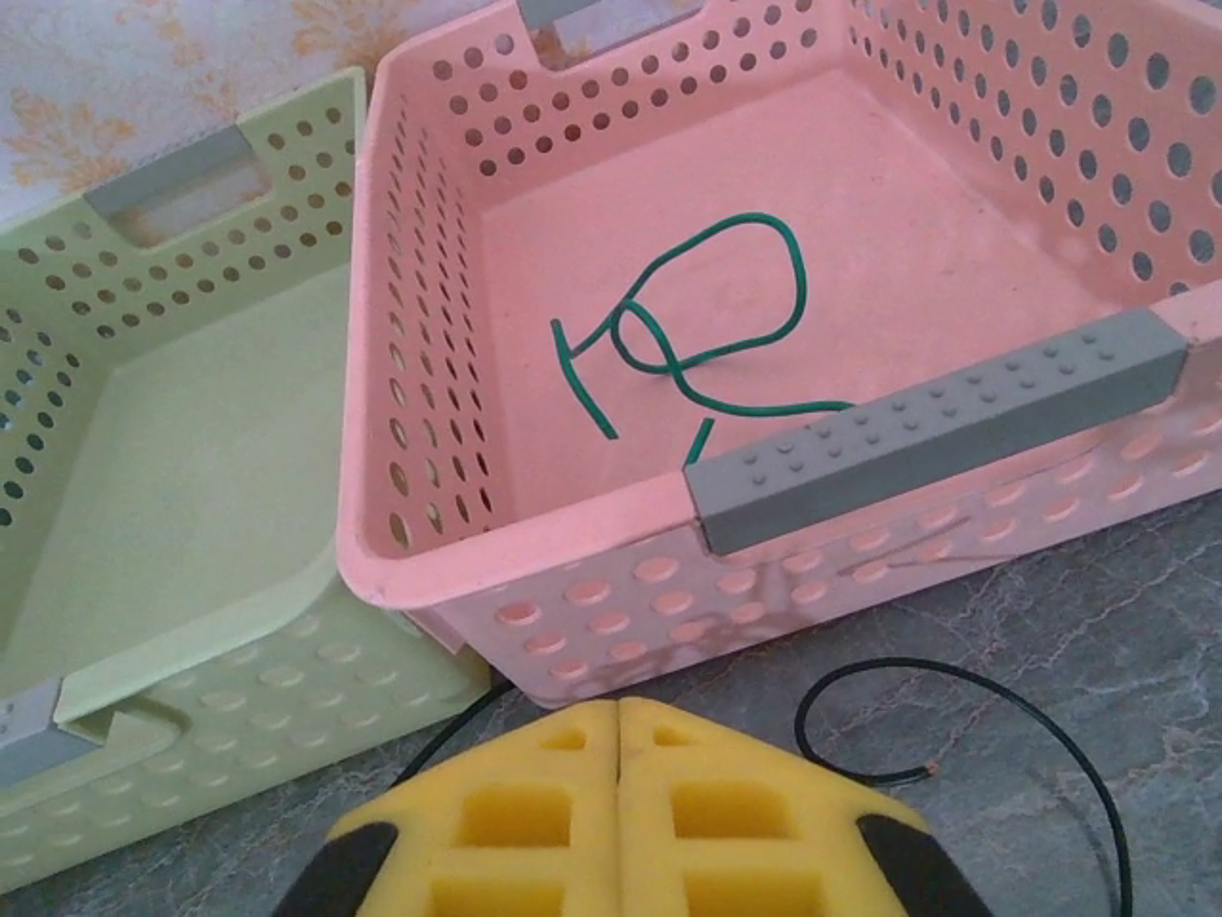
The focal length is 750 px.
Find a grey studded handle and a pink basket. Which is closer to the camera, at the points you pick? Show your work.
Grey studded handle: pixel (1089, 377), depth ≈ 11.3 cm
Pink basket: pixel (995, 172), depth ≈ 25.7 cm
Comparison: 11.3 < 25.7
Answer: grey studded handle
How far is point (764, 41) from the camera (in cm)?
34.2
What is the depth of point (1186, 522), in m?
0.179
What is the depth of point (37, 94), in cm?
32.0
